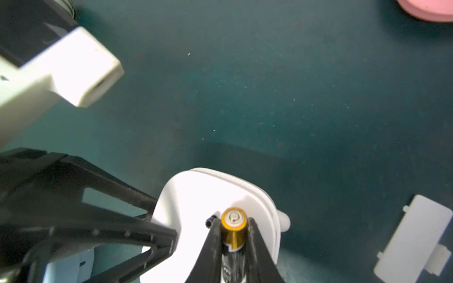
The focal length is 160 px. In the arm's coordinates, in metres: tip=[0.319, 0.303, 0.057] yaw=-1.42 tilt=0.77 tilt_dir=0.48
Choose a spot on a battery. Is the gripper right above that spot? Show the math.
Battery: at (234, 227)
Where the gripper would land: (245, 216)
Offset right in the image: about 0.009 m (as if seen from straight overhead; perspective puts the point's pixel left of the landing spot)
Offset up in the image: about 0.007 m (as if seen from straight overhead; perspective puts the point's pixel below the landing spot)
Image right, in the arm's axes = (cos(yaw), sin(yaw)) = (cos(-1.42), sin(-1.42)) = (0.150, -0.989)
Image up, in the arm's axes = (-sin(yaw), cos(yaw)) = (0.989, 0.150)
Move = offset right * image right + offset up * image up = 0.009 * (0.150, -0.989) + 0.007 * (0.989, 0.150) = (0.008, -0.008) m
Goal = tip + move = (0.319, 0.303) + (0.008, -0.008) = (0.327, 0.295) m
Length of the move = sqrt(0.008^2 + (-0.008)^2) = 0.011 m
Lined up (within 0.02 m)? 0.011 < 0.02, so yes
